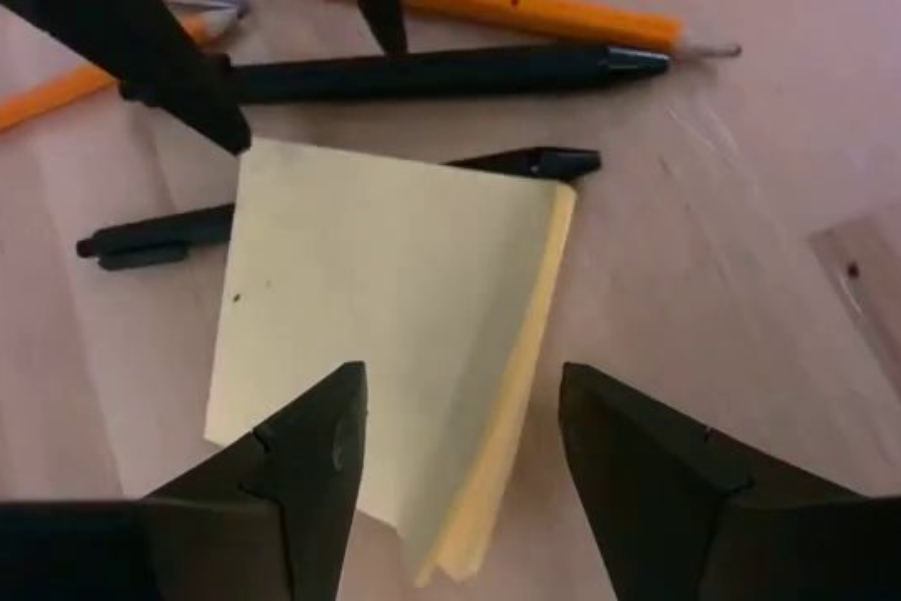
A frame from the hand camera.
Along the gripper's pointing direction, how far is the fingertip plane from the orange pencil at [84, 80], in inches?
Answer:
3.2 in
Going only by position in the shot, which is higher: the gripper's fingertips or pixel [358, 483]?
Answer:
the gripper's fingertips
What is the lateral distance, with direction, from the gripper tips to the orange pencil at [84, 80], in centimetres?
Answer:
11.4 cm to the left
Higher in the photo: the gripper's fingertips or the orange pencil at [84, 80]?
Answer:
the orange pencil at [84, 80]
